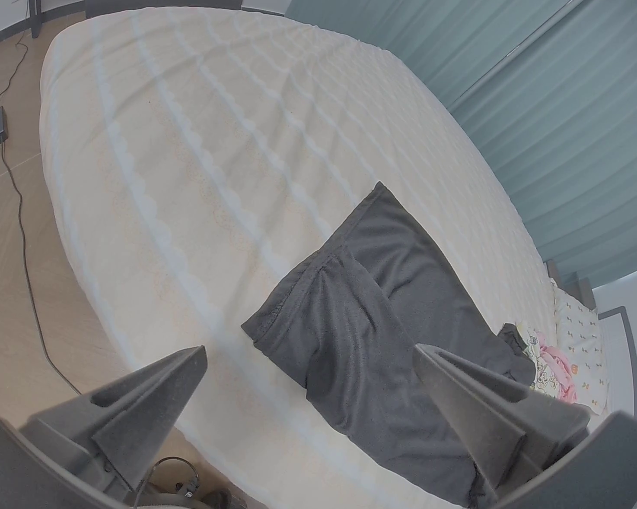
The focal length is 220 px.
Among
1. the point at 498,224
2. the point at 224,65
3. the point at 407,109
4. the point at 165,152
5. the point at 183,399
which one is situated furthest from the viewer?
the point at 498,224

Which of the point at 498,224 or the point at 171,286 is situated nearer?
the point at 171,286

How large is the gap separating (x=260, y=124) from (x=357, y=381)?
0.32 metres

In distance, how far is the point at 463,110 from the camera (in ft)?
3.65

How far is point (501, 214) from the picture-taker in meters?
0.73

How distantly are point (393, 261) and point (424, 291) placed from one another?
0.07 m

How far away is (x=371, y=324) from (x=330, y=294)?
0.06 m

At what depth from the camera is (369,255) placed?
0.27 m

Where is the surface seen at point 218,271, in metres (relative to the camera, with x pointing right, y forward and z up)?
(-0.086, 0.182, -0.015)

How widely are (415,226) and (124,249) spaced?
1.185 feet

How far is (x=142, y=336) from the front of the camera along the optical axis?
14.0 cm

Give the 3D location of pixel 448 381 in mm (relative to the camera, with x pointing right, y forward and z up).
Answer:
(47, 68, -46)

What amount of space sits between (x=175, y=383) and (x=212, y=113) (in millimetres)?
289

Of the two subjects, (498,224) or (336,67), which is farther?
(498,224)

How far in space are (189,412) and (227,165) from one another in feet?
0.77

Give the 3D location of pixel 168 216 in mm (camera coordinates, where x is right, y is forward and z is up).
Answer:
(-133, 174, 33)

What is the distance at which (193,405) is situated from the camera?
0.14 meters

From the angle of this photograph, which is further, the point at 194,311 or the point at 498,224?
the point at 498,224

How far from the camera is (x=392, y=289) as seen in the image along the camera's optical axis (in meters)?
0.27

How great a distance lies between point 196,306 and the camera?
165 millimetres

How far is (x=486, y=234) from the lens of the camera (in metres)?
0.54

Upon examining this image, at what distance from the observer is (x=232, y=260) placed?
0.19m

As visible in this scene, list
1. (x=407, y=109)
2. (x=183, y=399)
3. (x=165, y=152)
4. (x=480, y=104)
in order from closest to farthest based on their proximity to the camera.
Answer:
(x=183, y=399)
(x=165, y=152)
(x=407, y=109)
(x=480, y=104)
